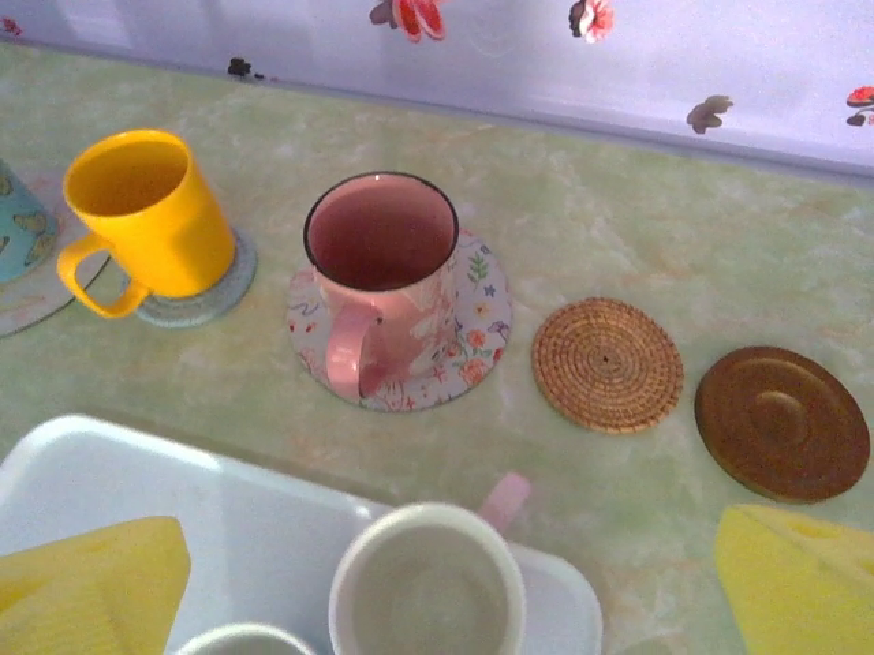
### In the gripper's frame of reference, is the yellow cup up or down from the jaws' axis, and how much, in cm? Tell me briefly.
Approximately 0.6 centimetres up.

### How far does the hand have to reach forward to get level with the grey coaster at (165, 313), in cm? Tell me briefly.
Roughly 30.2 centimetres.

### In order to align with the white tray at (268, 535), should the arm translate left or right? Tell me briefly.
Going by the photo, left.

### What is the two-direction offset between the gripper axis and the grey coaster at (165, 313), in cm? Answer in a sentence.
Move the gripper 21.2 centimetres to the left and 8.6 centimetres down.

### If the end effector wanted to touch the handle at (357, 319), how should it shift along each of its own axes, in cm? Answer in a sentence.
In the gripper frame, the offset from the fingertips to the handle at (357, 319) is 4.5 centimetres to the left, 4.0 centimetres down and 18.4 centimetres forward.

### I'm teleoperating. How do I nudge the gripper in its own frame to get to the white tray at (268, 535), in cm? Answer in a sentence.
The fingertips will meet the white tray at (268, 535) after a gripper-frame move of 10.8 centimetres to the left, 18.0 centimetres down and 17.3 centimetres forward.

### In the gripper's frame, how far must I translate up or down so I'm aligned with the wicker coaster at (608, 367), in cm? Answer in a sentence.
It's 11.3 centimetres down.

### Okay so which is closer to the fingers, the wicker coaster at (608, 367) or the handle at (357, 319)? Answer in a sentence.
Go with the handle.

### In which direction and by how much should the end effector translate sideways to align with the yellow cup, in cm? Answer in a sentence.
It comes to 22.0 centimetres to the left.

